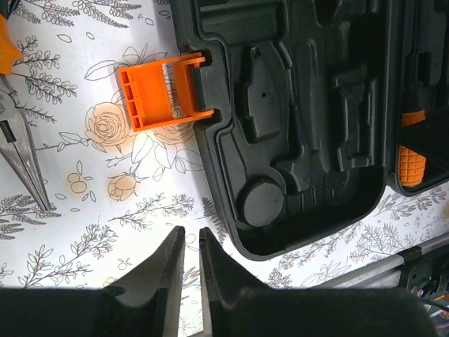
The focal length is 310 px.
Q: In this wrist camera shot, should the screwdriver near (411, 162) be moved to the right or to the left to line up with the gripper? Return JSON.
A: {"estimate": "left"}
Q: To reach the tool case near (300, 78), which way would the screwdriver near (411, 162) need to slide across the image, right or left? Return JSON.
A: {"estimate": "left"}
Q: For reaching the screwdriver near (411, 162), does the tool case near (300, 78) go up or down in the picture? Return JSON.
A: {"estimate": "down"}
